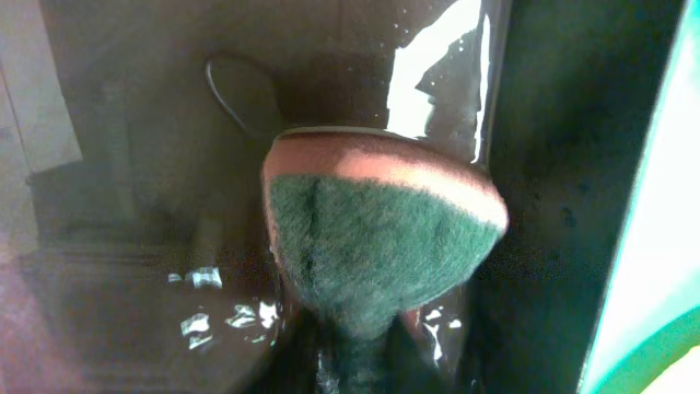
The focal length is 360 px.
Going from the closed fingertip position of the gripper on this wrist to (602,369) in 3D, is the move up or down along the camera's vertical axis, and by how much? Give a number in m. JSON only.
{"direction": "down", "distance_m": 0.022}

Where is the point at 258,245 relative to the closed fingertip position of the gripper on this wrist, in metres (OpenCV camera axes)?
(-0.025, -0.020, 0.004)

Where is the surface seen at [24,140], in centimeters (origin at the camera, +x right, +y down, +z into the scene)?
(-8.3, -1.5, 8.9)

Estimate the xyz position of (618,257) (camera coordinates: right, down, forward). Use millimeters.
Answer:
(46, 10, 60)

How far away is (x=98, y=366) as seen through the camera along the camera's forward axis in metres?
0.108

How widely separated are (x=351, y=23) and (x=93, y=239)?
0.294 ft

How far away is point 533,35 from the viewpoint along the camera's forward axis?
78mm

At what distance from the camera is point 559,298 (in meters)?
0.072

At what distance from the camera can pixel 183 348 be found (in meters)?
0.107

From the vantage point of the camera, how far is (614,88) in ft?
0.197

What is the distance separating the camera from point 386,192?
6.7cm

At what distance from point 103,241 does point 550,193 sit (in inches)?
4.45

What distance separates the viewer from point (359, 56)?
8.7 cm

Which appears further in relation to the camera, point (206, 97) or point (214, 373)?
point (214, 373)

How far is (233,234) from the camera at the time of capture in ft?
0.322

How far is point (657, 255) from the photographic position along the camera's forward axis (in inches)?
4.13

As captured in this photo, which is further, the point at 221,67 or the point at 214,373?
the point at 214,373

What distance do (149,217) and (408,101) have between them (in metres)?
0.076

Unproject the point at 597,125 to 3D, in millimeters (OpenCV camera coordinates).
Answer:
(44, -13, 63)

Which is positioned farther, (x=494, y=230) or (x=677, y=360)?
(x=677, y=360)

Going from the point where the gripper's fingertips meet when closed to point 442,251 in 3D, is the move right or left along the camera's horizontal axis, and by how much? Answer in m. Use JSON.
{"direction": "right", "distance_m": 0.019}

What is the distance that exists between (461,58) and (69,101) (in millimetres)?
98

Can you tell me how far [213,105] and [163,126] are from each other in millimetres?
14

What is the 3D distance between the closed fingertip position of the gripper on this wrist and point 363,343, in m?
0.021

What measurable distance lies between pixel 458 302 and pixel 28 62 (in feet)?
0.420
